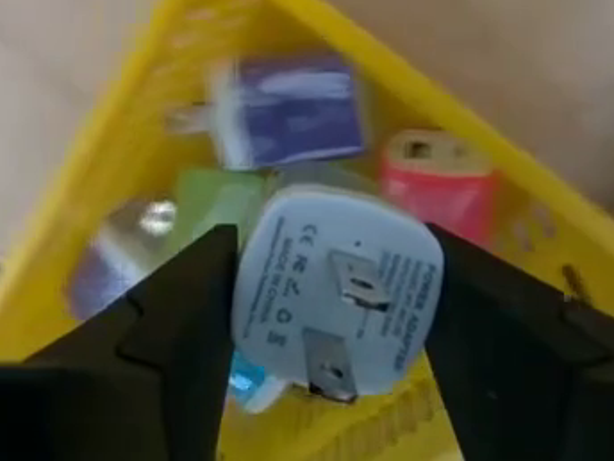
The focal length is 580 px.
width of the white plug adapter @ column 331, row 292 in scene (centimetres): 3.1
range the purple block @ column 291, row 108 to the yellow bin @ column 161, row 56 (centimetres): 2.7
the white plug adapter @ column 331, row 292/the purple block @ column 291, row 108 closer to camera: white plug adapter
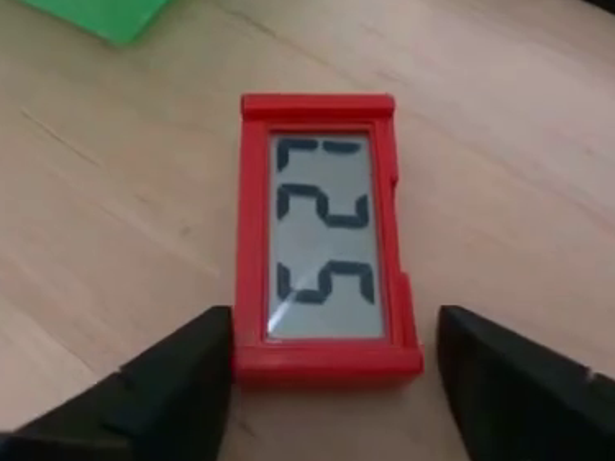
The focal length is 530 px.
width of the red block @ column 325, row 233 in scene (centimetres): 3.3
